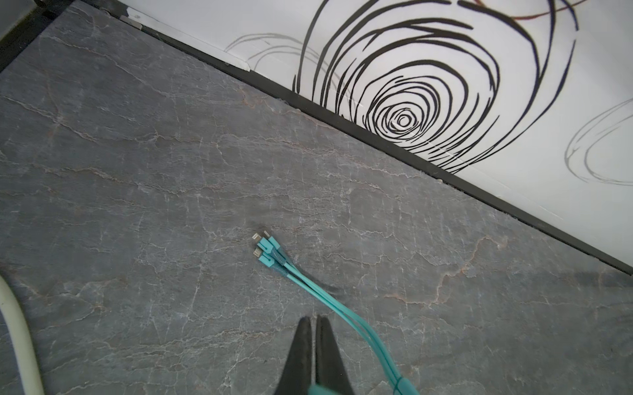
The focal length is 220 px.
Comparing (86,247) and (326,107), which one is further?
(326,107)

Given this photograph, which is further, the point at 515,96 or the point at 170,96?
the point at 515,96

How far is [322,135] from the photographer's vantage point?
11.07 inches

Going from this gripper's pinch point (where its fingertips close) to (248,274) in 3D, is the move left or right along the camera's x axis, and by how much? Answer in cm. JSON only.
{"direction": "left", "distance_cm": 6.1}

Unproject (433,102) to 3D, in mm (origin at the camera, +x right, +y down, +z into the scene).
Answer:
(156, -121, 291)

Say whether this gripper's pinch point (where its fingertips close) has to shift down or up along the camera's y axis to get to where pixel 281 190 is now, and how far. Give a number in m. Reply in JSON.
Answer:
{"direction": "up", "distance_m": 0.061}

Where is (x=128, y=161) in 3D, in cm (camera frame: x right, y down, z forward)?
(-16.5, -3.3, 19.6)

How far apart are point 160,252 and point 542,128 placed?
457 millimetres

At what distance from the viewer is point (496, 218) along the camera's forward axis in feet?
1.189

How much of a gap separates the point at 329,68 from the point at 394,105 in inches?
3.97

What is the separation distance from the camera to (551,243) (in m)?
0.401

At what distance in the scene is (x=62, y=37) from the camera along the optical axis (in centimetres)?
20.5

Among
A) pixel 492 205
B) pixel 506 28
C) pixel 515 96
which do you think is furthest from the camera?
pixel 492 205

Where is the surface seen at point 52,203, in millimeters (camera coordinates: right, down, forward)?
(-202, 2, 170)

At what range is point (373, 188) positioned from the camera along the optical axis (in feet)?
0.942

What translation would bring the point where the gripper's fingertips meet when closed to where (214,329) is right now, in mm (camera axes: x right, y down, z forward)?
(-83, 50, 91)

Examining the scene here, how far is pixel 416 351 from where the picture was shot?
0.808 ft

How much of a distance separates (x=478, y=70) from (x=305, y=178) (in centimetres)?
22.6

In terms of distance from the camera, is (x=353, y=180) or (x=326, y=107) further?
(x=326, y=107)

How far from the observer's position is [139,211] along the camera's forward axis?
0.619 feet

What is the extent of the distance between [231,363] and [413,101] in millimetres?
340

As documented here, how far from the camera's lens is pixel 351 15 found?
23.0cm

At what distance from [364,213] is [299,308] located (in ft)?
0.414

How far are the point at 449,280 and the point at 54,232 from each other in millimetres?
401

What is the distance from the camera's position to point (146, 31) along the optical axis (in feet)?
0.786

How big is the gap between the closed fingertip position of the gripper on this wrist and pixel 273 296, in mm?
125

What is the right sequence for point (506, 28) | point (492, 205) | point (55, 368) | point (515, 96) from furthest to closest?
point (492, 205) → point (515, 96) → point (506, 28) → point (55, 368)
